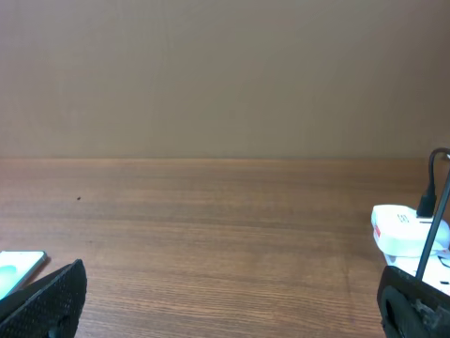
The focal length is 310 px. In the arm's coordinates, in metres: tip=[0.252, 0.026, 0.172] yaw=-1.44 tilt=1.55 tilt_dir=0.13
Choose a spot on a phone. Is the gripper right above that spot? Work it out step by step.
Phone: pixel (13, 266)
Spot straight below the gripper: below the image
Offset right in the image: about -0.281 m
Offset up in the image: about 0.212 m
Image right, in the arm's axes = (cos(yaw), sin(yaw)) = (cos(-1.44), sin(-1.44)) = (0.130, -0.991)
Image up, in the arm's axes = (-sin(yaw), cos(yaw)) = (0.991, 0.130)
Move = offset right * image right + offset up * image up = -0.281 * (0.130, -0.991) + 0.212 * (0.991, 0.130) = (0.174, 0.306) m
Goal = tip + move = (0.252, 0.026) + (0.174, 0.306) = (0.426, 0.332) m
Distance to move = sqrt(0.174^2 + 0.306^2) = 0.352 m
Lined up (within 0.02 m)? 0.352 >= 0.02, so no
